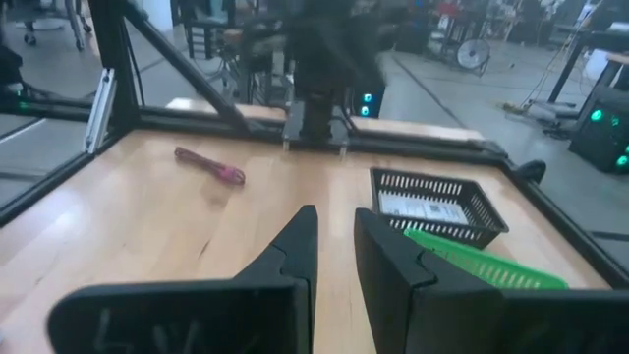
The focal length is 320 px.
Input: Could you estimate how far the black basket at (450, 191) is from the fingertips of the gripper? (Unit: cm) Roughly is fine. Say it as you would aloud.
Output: Thirty-nine centimetres.
